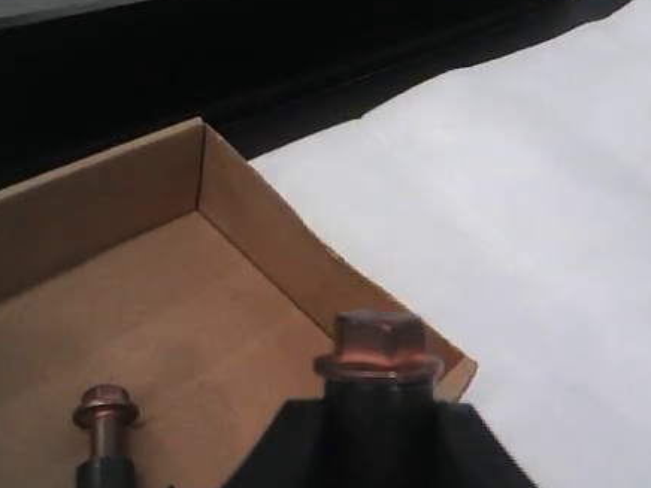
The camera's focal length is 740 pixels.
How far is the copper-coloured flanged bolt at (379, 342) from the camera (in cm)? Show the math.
Physical size ≈ 1.0 cm
Edge pixels: (378, 379), (380, 312)
Size in pixels = √((380 − 378)² + (379 − 312)²) = 67 px
Depth = focal length × physical size / size in pixels = 740 × 1.0 / 67 = 11.0 cm
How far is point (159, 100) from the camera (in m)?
0.370
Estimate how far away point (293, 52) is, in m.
0.425
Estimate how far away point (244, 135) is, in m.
0.384
